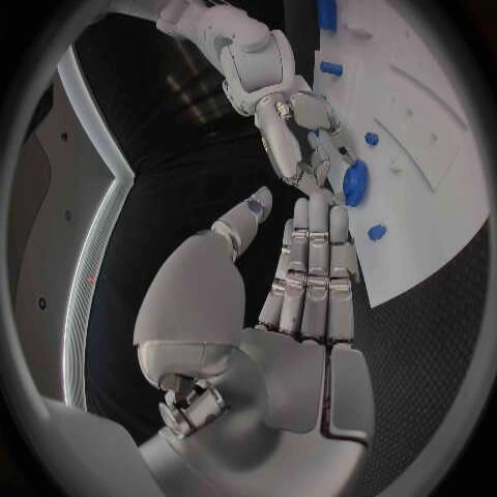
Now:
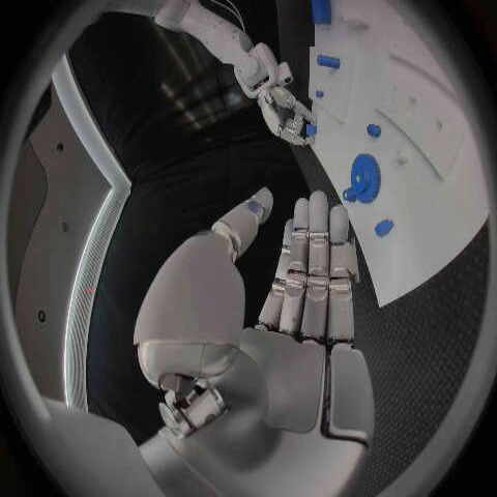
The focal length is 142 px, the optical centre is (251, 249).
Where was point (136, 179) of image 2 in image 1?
[139, 170]
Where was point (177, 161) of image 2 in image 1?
[180, 154]
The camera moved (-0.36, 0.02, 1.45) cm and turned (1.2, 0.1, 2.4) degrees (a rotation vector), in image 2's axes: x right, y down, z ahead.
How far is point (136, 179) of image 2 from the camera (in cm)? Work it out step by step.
In image 1: (139, 170)
Lens distortion: too large to triangulate
Depth: about 148.5 cm
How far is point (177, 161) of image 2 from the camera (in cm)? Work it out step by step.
In image 1: (180, 154)
Lens distortion: too large to triangulate
Depth: about 142.3 cm
